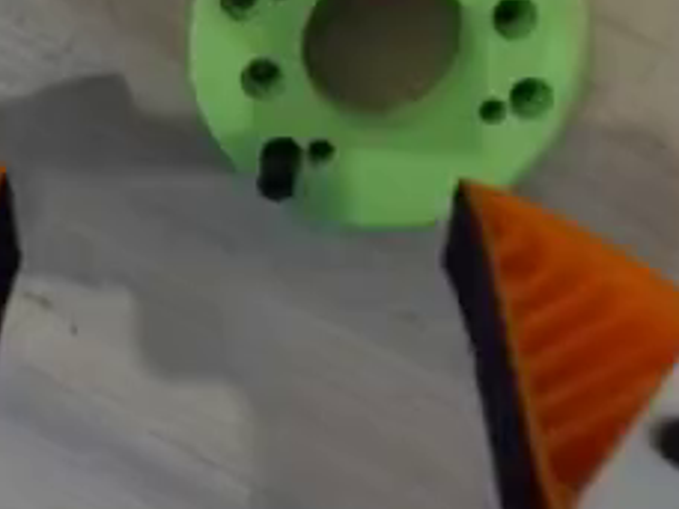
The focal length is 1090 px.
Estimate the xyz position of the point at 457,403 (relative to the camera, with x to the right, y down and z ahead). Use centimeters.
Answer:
(3.0, 3.9, 30.0)

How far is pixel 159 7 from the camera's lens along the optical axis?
25.6 centimetres

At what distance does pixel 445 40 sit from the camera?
0.852ft

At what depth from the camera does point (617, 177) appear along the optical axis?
0.28m

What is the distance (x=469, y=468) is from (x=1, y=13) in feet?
0.56

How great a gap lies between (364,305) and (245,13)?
0.283ft

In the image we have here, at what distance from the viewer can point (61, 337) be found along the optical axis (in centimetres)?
28.6

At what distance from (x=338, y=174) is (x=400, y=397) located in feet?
0.24

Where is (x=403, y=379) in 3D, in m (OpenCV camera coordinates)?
(0.016, 0.033, 0.296)

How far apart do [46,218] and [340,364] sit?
8.6 centimetres

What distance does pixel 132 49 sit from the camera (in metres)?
0.26

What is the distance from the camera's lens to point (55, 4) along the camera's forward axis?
0.833ft

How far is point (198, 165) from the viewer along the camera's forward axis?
27.1cm

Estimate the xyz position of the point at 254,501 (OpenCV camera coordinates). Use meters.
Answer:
(-0.024, 0.068, 0.308)

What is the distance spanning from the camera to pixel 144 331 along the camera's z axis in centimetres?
28.7

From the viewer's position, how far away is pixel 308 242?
28.1 centimetres
